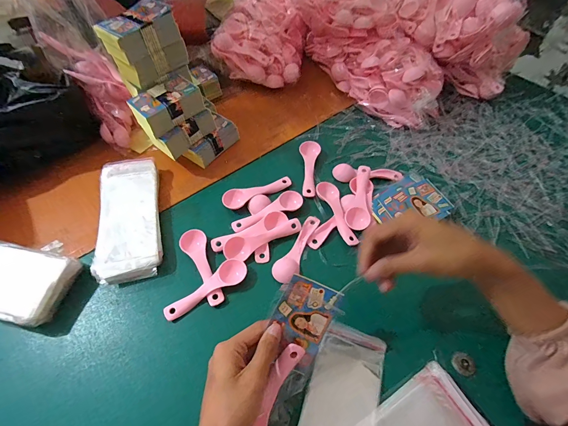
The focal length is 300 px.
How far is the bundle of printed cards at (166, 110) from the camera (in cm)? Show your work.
Edge pixels: (138, 122), (197, 86)
Physical size parallel to the image plane ≈ 10.6 cm
Size in the image = √((197 − 138)² + (122 − 86)²) = 69 px
Distance from the camera = focal length × physical size / size in the image = 300 × 10.6 / 69 = 46.1 cm
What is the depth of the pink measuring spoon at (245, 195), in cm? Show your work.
Edge pixels: (222, 204), (287, 176)
Physical size parallel to the image plane ≈ 11.1 cm
Size in the image = √((287 − 222)² + (204 − 176)²) = 71 px
Distance from the camera = focal length × physical size / size in the image = 300 × 11.1 / 71 = 46.9 cm
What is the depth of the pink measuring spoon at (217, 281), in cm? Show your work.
Edge pixels: (165, 317), (245, 263)
Physical size parallel to the image plane ≈ 12.6 cm
Size in the image = √((245 − 165)² + (317 − 263)²) = 97 px
Distance from the camera = focal length × physical size / size in the image = 300 × 12.6 / 97 = 39.0 cm
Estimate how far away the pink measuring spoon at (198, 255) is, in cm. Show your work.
Edge pixels: (186, 230), (222, 302)
Physical size parallel to the image plane ≈ 10.9 cm
Size in the image = √((222 − 186)² + (302 − 230)²) = 80 px
Distance from the camera = focal length × physical size / size in the image = 300 × 10.9 / 80 = 40.9 cm
